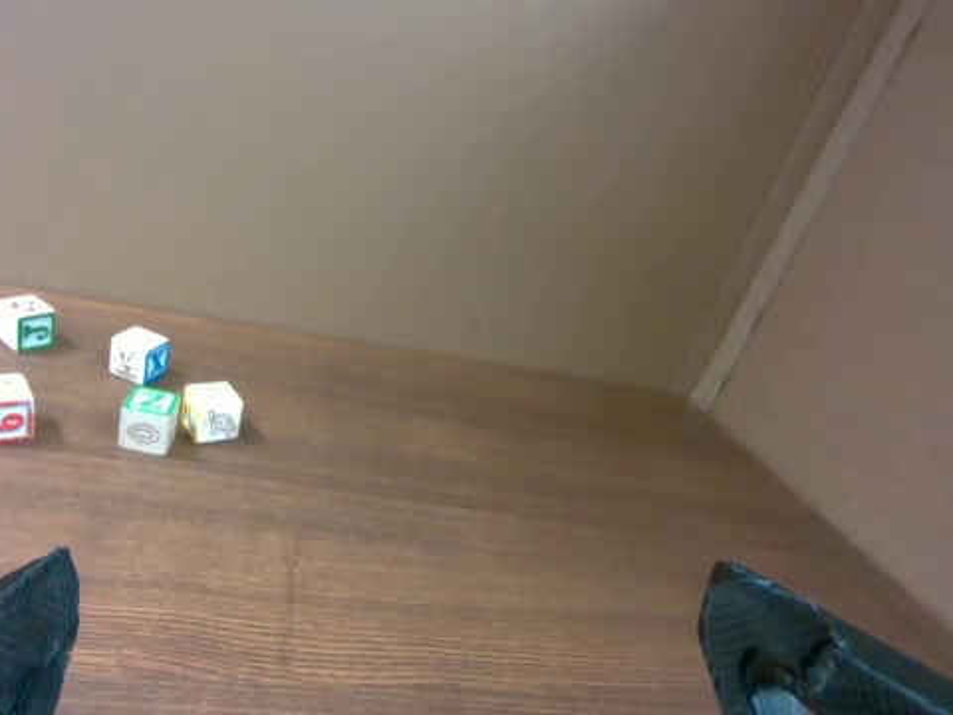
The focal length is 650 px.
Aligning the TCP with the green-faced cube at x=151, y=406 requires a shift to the left.
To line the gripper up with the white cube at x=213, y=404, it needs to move 12.0 cm to the left.
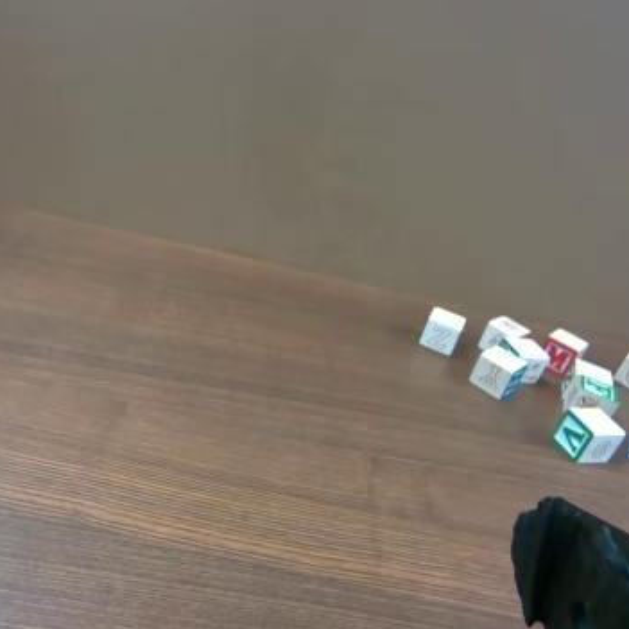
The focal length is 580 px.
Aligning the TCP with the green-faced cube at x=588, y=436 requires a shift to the right.
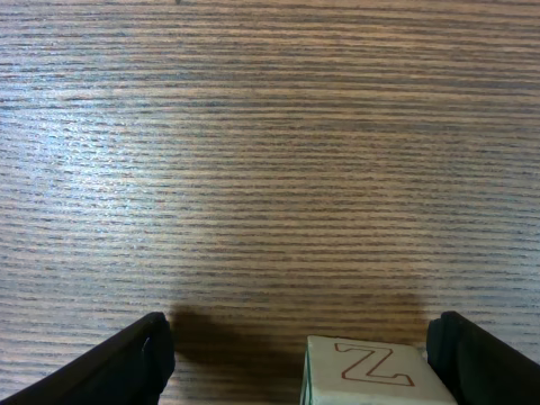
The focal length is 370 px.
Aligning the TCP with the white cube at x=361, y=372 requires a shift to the right.
